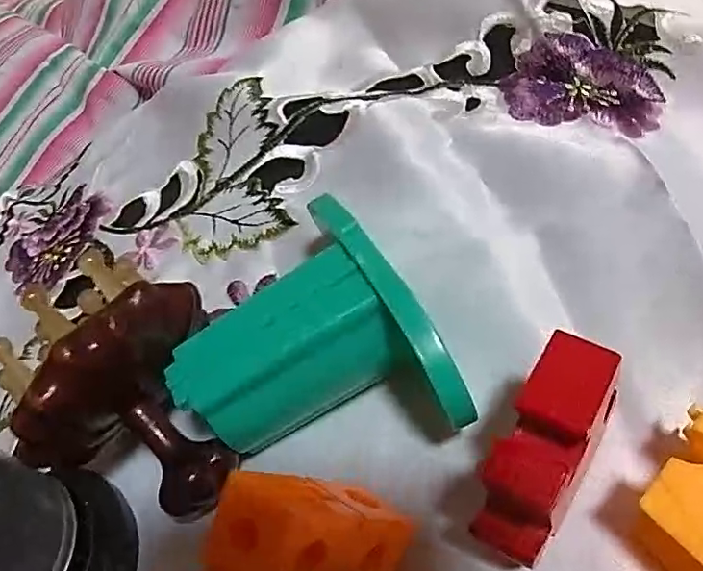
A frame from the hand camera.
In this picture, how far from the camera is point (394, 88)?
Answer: 22.8 centimetres.
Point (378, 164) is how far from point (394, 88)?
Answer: 4.7 centimetres.
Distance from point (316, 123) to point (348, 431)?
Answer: 12.4 centimetres.
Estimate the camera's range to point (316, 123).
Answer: 22.1 centimetres.
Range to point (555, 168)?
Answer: 17.9 centimetres.
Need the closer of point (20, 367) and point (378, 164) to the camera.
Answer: Point (20, 367).
